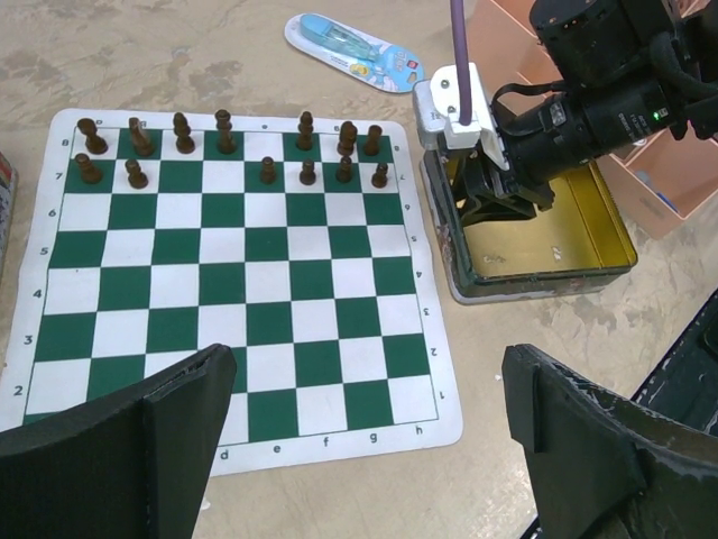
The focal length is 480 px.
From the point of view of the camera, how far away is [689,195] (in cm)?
50.5

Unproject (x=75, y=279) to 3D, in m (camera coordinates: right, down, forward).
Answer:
(-0.222, 0.008, 0.397)

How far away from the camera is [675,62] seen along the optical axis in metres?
0.27

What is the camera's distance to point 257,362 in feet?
1.27

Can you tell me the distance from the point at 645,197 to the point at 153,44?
0.55m

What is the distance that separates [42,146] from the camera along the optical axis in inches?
17.68

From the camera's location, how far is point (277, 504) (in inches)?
13.59

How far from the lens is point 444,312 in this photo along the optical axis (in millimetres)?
432

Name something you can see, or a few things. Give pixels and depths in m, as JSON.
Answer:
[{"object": "board", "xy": [220, 281], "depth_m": 0.413}]

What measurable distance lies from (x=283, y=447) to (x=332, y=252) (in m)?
0.17

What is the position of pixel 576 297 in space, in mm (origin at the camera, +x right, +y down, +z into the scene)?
(216, 27, 461)

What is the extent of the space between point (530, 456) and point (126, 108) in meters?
0.49

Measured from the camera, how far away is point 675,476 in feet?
0.19

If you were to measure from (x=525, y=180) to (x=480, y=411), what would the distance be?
192 millimetres

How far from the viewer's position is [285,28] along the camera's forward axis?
56.2cm

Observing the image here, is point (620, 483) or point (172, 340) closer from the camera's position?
point (620, 483)

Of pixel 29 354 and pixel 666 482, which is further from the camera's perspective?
pixel 29 354

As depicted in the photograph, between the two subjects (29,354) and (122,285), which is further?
(122,285)
